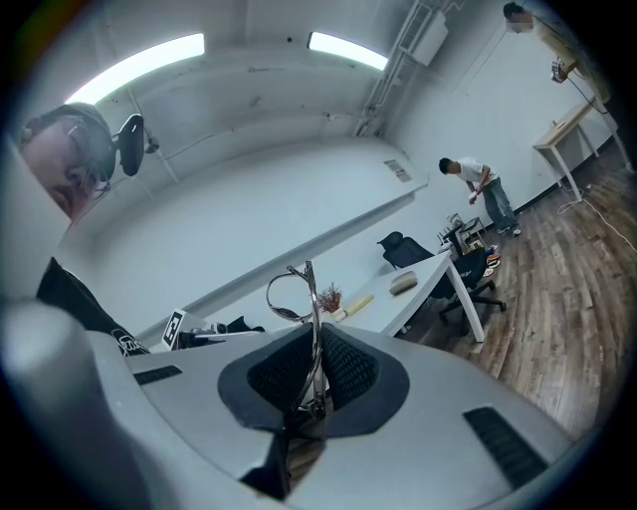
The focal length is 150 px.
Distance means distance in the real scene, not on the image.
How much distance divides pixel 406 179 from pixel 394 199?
74.1 cm

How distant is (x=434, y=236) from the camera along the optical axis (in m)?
2.249

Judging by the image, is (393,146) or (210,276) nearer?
(210,276)

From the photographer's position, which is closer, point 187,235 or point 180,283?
point 180,283

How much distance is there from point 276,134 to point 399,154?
8.332 feet

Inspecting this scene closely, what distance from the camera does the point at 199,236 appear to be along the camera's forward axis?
1.291m

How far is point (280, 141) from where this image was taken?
193.2cm

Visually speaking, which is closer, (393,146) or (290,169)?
(290,169)

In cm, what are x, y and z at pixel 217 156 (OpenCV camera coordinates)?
(-133.2, -124.6, 155.9)

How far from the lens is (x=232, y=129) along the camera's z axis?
136.2 cm

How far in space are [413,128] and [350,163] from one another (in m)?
1.750

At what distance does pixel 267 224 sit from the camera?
59.07 inches

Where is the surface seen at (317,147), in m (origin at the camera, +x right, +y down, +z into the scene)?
(-0.034, -1.667, 2.137)

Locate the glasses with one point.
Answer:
[314,328]

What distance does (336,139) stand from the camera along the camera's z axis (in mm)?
2352

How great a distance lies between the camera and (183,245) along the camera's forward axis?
1.219m

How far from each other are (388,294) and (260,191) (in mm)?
1657

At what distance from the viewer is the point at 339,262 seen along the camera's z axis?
1.694 m
